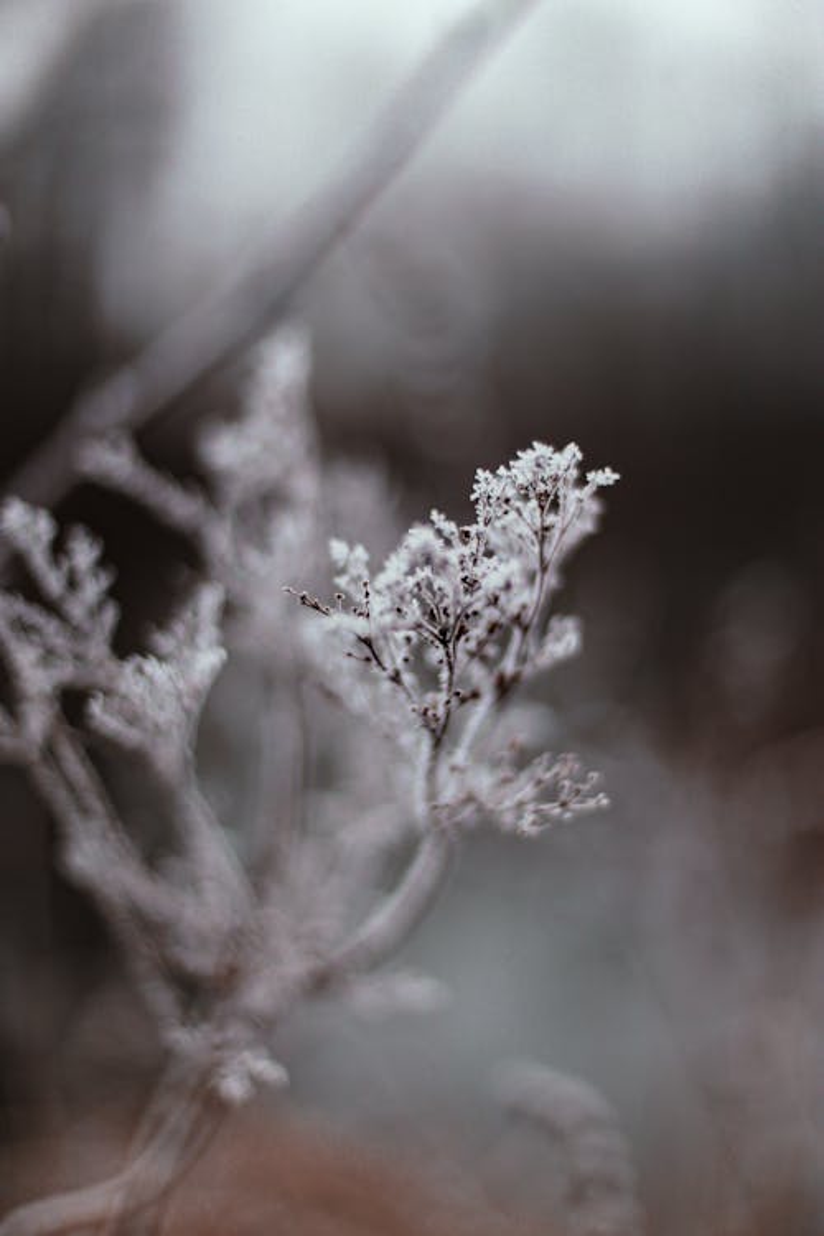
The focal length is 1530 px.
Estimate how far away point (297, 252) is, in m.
0.249
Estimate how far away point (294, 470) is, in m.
0.234
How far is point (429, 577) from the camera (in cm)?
15.4
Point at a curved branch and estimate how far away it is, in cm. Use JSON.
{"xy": [393, 913], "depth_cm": 18.6}
